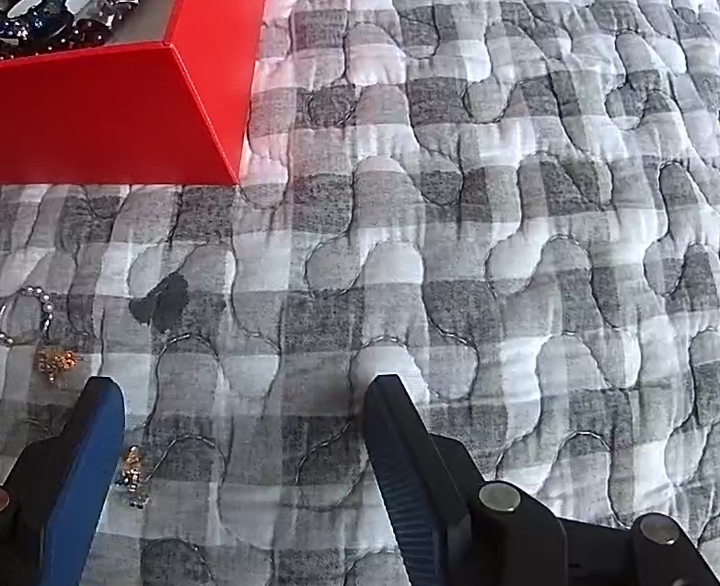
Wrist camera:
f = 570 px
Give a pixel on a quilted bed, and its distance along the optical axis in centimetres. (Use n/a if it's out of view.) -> [540, 84], 16 cm
